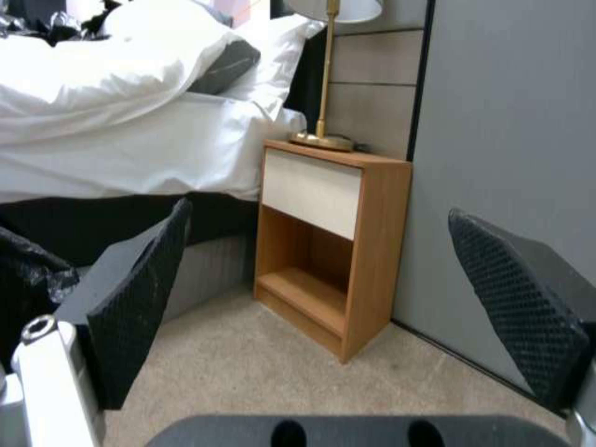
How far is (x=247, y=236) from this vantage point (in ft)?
3.543

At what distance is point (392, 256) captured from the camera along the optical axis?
946mm

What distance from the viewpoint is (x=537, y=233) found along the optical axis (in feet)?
2.448

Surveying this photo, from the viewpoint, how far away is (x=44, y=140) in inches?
23.00

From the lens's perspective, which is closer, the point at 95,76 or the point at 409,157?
the point at 95,76

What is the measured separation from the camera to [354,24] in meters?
1.028

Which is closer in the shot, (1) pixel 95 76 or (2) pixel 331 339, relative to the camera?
(1) pixel 95 76

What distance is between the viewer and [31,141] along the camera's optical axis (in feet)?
1.872

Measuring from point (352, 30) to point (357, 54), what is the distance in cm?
6.8

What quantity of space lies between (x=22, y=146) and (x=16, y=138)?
1.5 centimetres

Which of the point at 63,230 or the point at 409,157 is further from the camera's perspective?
the point at 409,157

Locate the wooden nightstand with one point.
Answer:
[333,239]

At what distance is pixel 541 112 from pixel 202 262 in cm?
97.2

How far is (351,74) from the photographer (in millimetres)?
1060

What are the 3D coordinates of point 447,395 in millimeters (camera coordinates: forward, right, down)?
(739, 370, 319)

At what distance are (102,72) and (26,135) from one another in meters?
0.162

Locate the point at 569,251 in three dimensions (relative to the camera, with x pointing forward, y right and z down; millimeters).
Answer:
(707, 646, 51)

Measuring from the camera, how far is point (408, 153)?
95.1 centimetres
